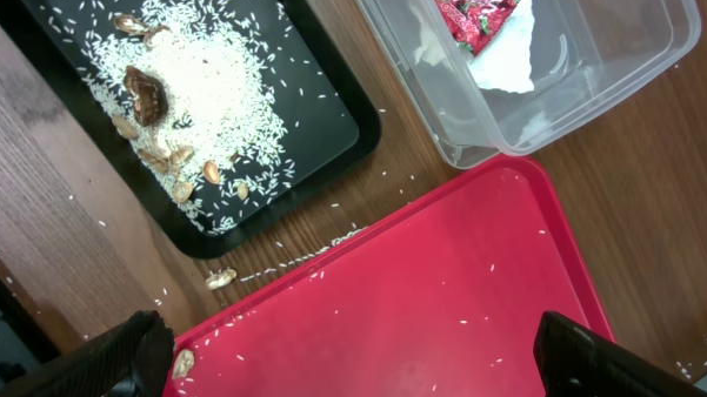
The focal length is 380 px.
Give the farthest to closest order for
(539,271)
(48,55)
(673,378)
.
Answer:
(539,271) → (48,55) → (673,378)

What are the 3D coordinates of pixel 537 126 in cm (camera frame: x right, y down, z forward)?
(17.6, -6.9, 36.5)

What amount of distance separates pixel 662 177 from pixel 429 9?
351 mm

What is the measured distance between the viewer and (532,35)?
1.184 feet

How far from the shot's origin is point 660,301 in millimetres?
429

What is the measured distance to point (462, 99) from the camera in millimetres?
333

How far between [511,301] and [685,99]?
0.956ft

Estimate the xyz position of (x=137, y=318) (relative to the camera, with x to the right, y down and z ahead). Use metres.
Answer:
(-0.049, 0.027, 0.085)

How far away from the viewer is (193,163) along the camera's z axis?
1.047 feet

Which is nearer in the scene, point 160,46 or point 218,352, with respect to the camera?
point 160,46

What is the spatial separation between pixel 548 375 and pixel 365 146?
0.888 ft

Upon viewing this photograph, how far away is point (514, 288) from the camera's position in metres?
0.387

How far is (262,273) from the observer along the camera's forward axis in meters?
0.340

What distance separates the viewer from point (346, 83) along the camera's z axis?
0.333m

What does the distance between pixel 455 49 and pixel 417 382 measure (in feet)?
1.008

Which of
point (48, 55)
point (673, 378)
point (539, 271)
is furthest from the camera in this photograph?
point (539, 271)

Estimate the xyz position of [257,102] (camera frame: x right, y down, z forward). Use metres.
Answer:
(-0.082, -0.081, 0.324)

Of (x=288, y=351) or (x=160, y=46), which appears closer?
(x=160, y=46)

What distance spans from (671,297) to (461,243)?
10.74 inches

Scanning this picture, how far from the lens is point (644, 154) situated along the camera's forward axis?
40.5 cm

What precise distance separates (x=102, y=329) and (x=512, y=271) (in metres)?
0.380

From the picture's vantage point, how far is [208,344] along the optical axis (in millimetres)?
336

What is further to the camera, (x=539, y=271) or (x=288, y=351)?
(x=539, y=271)
